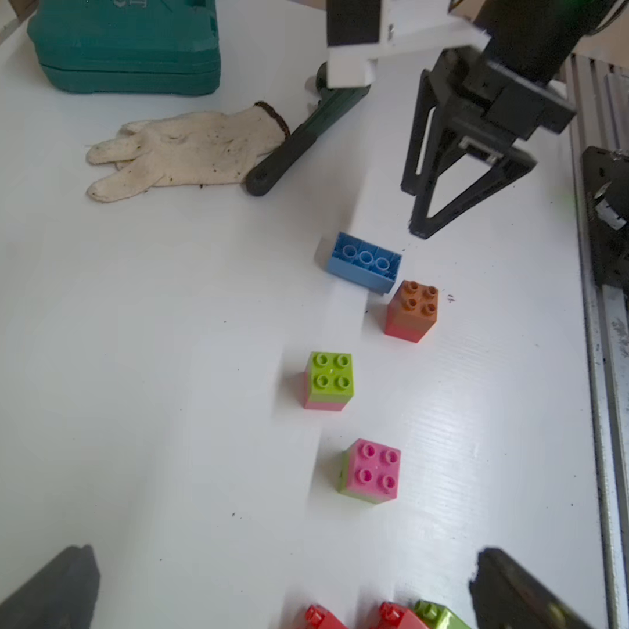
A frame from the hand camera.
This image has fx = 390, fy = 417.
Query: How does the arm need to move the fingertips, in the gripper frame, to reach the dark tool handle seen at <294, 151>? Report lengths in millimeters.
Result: right: 13 / up: 74 / forward: 399
